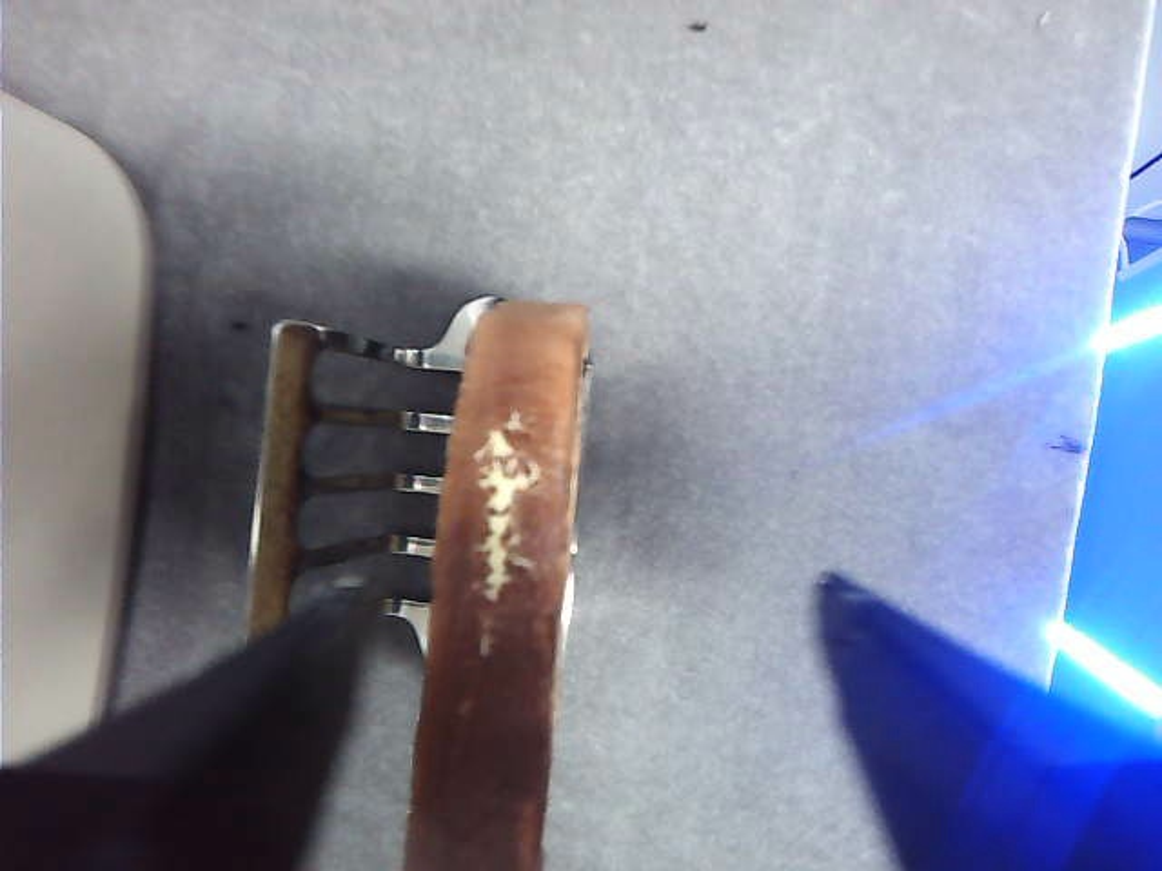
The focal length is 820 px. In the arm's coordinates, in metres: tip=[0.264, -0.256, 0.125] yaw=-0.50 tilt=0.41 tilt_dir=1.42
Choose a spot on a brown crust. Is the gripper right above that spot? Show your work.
Brown crust: at (500, 581)
Spot straight below the gripper: (594, 603)
Error right in the image ≈ -0.009 m
Error up in the image ≈ 0.008 m
Image right, in the arm's axes = (cos(yaw), sin(yaw)) = (cos(-0.50), sin(-0.50)) = (0.878, -0.479)
Image up, in the arm's axes = (-sin(yaw), cos(yaw)) = (0.479, 0.878)
Move = error right · image right + error up · image up = -0.009 · (0.878, -0.479) + 0.008 · (0.479, 0.878) = (-0.004, 0.011) m
Target = tip + move = (0.264, -0.256) + (-0.004, 0.011) = (0.260, -0.245) m
Distance to move = √((-0.004)² + 0.011²) = 0.012 m
Lined up (within 0.02 m)? 0.012 < 0.02, so yes
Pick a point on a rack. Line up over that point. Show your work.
Rack: at (280, 465)
Spot straight below the gripper: (594, 603)
Error right in the image ≈ -0.101 m
Error up in the image ≈ 0.022 m
Image right, in the arm's axes = (cos(yaw), sin(yaw)) = (cos(-0.50), sin(-0.50)) = (0.878, -0.479)
Image up, in the arm's axes = (-sin(yaw), cos(yaw)) = (0.479, 0.878)
Move = error right · image right + error up · image up = -0.101 · (0.878, -0.479) + 0.022 · (0.479, 0.878) = (-0.078, 0.068) m
Target = tip + move = (0.264, -0.256) + (-0.078, 0.068) = (0.186, -0.188) m
Distance to move = √((-0.078)² + 0.068²) = 0.103 m
Lined up already (within 0.02 m)? 0.103 ≥ 0.02, so no
